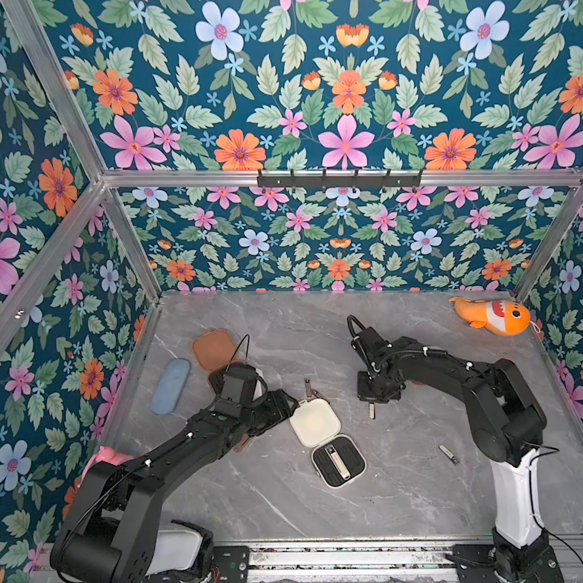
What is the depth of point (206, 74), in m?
0.782
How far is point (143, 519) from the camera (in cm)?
42.8
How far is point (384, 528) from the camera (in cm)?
80.5
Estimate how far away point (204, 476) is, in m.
0.867
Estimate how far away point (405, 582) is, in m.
0.738
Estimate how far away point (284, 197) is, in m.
1.010
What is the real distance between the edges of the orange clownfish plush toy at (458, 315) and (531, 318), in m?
0.191
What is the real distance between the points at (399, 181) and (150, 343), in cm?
81.8
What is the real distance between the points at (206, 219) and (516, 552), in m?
1.022
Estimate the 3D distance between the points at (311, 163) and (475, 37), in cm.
40.5
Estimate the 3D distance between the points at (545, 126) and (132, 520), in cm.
107.8
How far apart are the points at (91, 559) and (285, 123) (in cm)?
85.6
